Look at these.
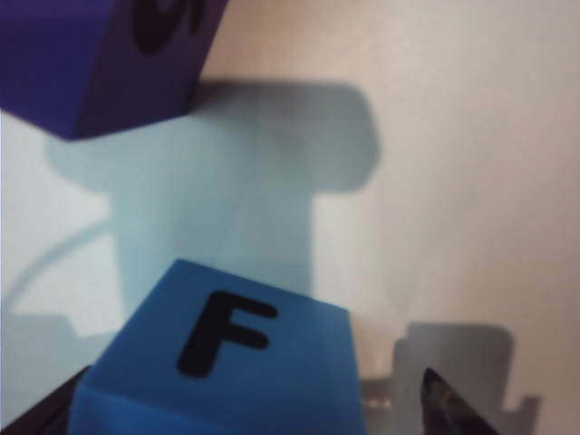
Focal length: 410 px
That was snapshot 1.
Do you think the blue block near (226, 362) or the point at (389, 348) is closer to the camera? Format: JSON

{"answer": "blue block near (226, 362)"}

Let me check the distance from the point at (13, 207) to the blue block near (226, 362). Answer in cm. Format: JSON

{"answer_cm": 8}

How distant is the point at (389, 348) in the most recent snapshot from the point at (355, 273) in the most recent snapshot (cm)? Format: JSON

{"answer_cm": 3}

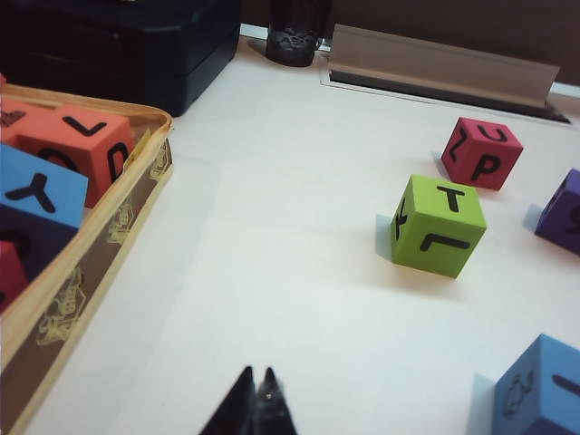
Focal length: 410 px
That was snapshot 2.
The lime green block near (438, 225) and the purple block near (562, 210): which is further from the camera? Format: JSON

{"answer": "purple block"}

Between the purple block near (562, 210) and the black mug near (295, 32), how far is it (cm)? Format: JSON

{"answer_cm": 42}

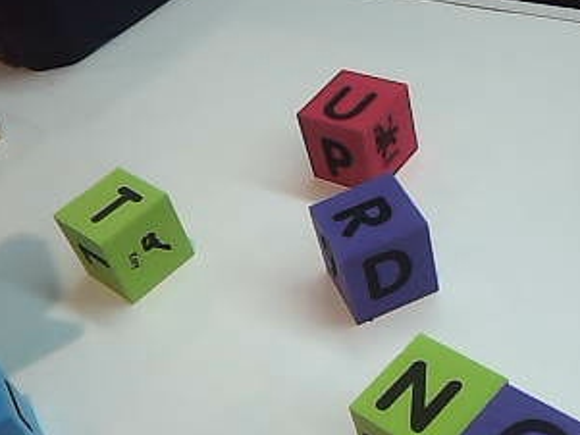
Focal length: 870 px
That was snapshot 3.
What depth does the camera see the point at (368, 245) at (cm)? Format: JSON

{"answer_cm": 45}

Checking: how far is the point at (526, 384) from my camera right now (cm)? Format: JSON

{"answer_cm": 42}

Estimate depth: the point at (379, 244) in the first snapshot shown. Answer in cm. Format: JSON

{"answer_cm": 11}

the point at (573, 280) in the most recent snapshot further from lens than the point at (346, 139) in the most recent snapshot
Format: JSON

{"answer": false}

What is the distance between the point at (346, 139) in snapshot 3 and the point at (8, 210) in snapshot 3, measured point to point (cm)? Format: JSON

{"answer_cm": 26}

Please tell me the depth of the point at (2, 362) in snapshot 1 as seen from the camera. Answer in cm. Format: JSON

{"answer_cm": 13}

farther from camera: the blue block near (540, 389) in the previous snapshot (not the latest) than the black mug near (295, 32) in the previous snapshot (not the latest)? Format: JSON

{"answer": false}

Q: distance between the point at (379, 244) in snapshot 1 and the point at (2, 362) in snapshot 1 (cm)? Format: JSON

{"answer_cm": 12}

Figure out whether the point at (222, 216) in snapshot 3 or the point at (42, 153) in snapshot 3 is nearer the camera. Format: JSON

{"answer": "point at (222, 216) in snapshot 3"}

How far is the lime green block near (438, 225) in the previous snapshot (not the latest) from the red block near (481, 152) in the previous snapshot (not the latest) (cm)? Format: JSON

{"answer_cm": 16}

